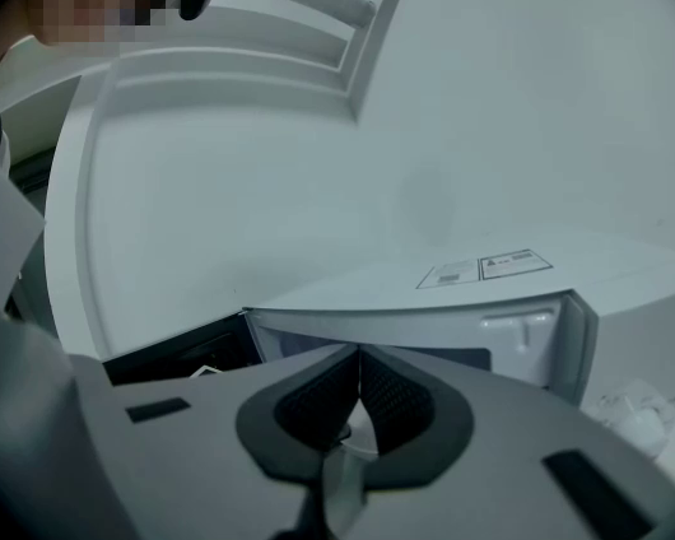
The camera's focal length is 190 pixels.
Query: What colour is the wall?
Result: The wall is white, with a slightly grey-green tint.
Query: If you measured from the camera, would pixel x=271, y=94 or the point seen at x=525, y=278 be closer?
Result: The point seen at x=525, y=278.
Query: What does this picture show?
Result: A wide-angle view from a gripper with dark, textured fingertips, facing a white appliance-like box with printed labels on top, in front of a pale wall.
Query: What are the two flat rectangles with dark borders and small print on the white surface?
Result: They are printed labels.
